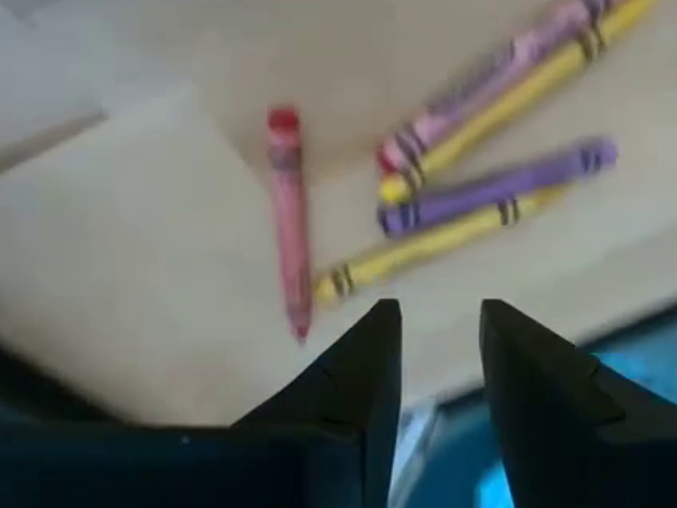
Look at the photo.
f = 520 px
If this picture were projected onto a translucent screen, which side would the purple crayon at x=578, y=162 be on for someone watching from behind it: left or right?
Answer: left
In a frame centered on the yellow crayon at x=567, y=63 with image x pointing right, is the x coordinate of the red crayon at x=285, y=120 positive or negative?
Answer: negative
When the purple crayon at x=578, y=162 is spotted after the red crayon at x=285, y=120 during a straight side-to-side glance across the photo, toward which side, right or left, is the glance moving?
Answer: right
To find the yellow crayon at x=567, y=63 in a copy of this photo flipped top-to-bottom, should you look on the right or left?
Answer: right
